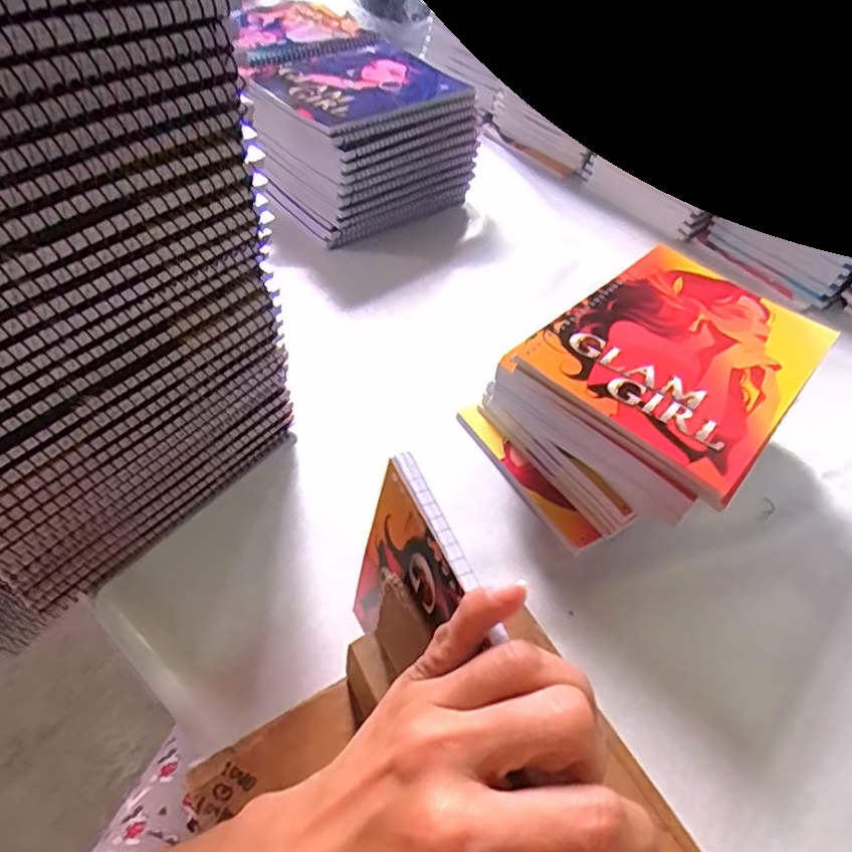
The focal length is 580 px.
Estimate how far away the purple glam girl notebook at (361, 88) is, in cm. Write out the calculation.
Endpoints: (250, 83), (474, 95)
Real size ≈ 22.8 cm
Size in the image = √((474 − 250)² + (95 − 83)²) = 224 px
Distance from the camera = focal length × real size ÷ size in the image = 580 × 22.8 ÷ 224 = 59.0 cm
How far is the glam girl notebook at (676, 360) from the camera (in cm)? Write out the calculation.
Endpoints: (519, 344), (737, 490)
Real size ≈ 18.0 cm
Size in the image = √((737 − 519)² + (490 − 344)²) = 262 px
Distance from the camera = focal length × real size ÷ size in the image = 580 × 18.0 ÷ 262 = 39.8 cm
